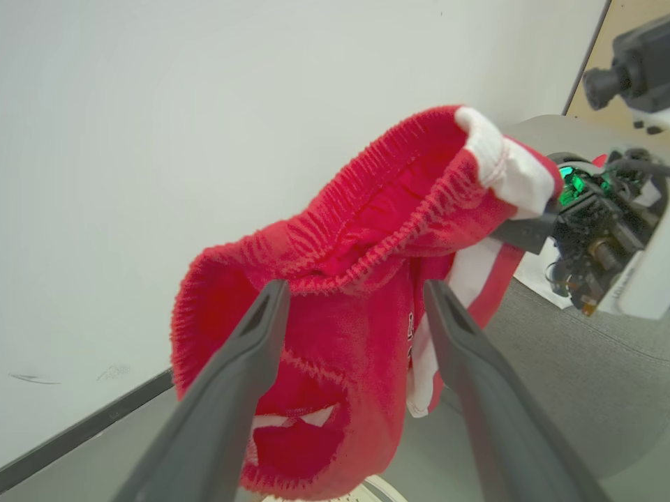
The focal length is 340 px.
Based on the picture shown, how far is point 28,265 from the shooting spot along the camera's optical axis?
388mm

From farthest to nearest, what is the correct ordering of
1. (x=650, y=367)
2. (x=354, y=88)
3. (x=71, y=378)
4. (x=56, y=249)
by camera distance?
(x=354, y=88) > (x=71, y=378) > (x=56, y=249) > (x=650, y=367)

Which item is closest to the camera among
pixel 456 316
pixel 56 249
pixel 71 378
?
pixel 456 316

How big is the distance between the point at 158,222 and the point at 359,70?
404 millimetres

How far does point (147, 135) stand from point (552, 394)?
1.879ft

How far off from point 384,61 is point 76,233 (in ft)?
1.788

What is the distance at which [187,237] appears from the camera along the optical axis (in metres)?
0.511

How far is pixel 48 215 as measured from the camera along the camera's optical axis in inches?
14.89

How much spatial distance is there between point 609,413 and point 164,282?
602mm

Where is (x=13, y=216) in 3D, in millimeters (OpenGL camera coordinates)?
(-327, 35, -357)

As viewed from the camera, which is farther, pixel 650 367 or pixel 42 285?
pixel 42 285

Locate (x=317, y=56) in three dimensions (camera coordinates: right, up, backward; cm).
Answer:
(-2.7, 29.6, -50.5)

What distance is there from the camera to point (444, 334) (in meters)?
0.083

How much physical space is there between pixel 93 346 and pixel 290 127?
0.424 m

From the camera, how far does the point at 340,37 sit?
20.30 inches

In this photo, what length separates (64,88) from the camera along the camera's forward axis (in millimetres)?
333

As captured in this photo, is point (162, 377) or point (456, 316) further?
point (162, 377)

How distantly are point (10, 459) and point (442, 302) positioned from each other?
67.6 centimetres

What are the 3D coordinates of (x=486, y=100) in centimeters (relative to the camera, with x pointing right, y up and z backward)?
(45.2, 45.2, -96.1)

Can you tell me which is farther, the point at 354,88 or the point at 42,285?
the point at 354,88

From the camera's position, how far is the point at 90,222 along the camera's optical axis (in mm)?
411

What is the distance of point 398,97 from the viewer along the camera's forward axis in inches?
26.76

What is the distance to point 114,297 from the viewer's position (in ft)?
1.573
